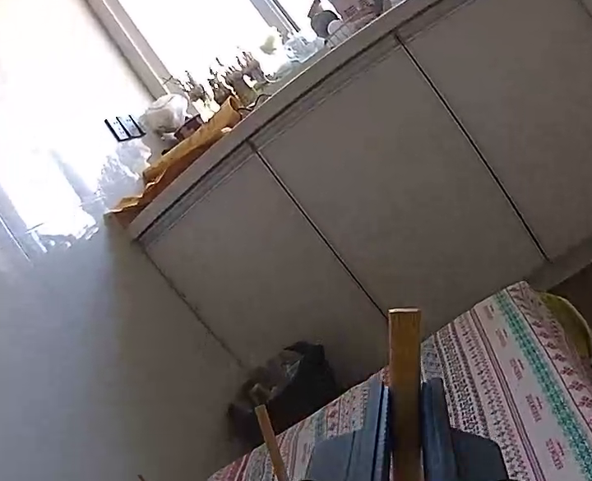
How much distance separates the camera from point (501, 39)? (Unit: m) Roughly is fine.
0.96 meters
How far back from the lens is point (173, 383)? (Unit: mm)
1059 millimeters
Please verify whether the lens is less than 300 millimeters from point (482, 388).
No
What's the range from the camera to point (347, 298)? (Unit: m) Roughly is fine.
1.19 meters
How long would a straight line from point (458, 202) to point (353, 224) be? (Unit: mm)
240 millimeters
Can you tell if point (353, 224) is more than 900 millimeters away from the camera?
Yes
